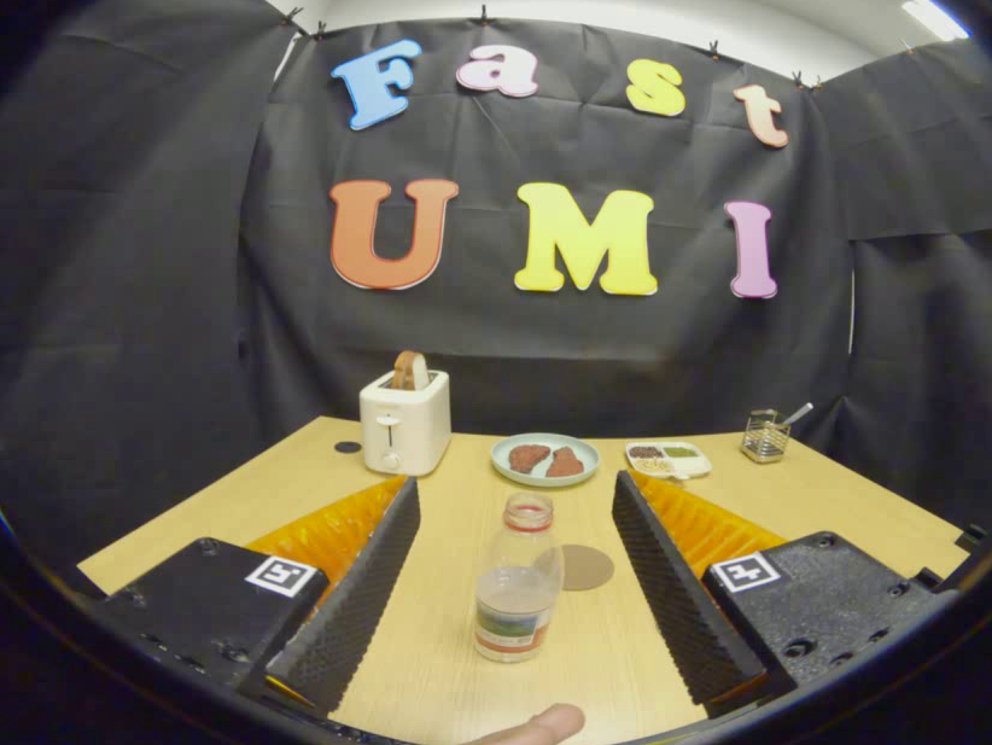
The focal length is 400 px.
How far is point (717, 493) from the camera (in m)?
0.539
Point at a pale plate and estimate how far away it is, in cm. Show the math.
Position in the image: (552, 440)
Endpoints: (491, 460), (599, 460)
Apparent size = 599 - 491 = 108 px
Real size: about 19.8 cm
Depth = focal length * real size / apparent size = 400 * 19.8 / 108 = 73.3 cm
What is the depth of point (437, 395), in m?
0.673
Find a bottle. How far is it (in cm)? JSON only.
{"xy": [525, 560], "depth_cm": 21.8}
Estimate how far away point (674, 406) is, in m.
0.919
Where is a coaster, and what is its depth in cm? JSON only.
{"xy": [589, 566], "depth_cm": 38.3}
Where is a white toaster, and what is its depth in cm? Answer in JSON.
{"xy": [407, 415], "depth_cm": 60.5}
